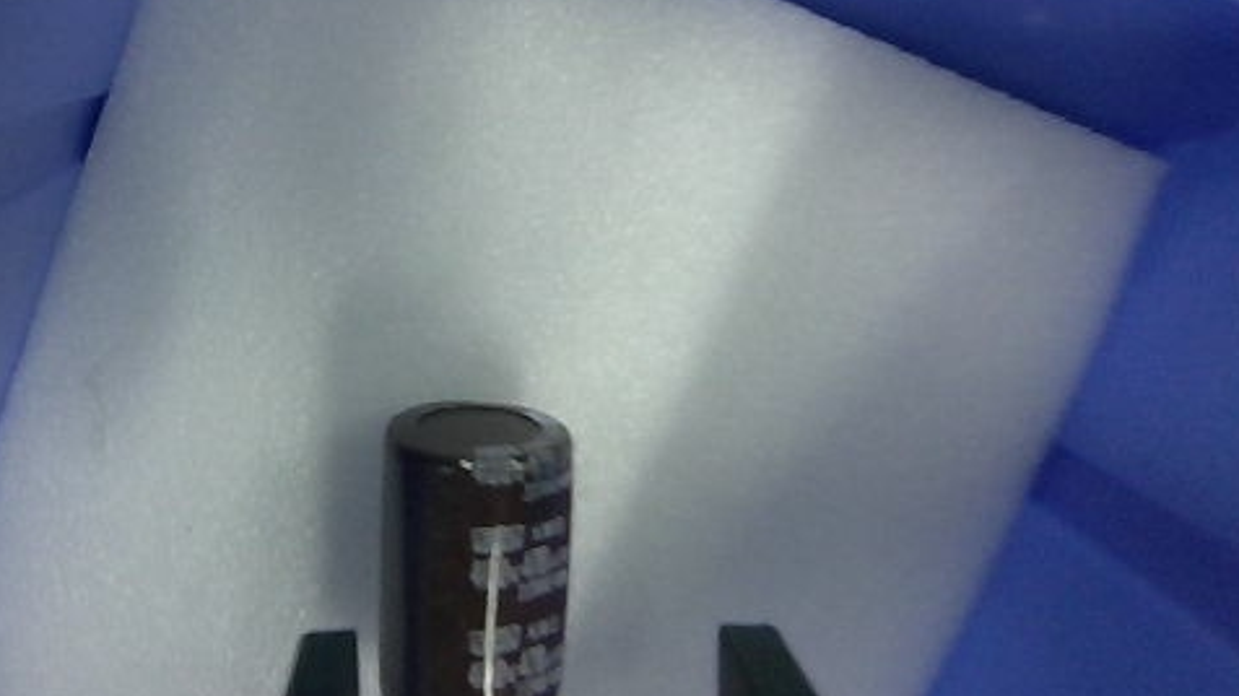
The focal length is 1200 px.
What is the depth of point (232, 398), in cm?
21.1
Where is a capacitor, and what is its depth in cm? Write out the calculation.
Position in the image: (479, 473)
Edges: (384, 584), (566, 589)
Apparent size = √((566 − 384)² + (589 − 584)²) = 182 px
True size ≈ 2.9 cm
Distance from the camera = focal length × true size ÷ apparent size = 1200 × 2.9 ÷ 182 = 19.1 cm
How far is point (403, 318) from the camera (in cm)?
21.1
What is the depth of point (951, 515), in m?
0.226
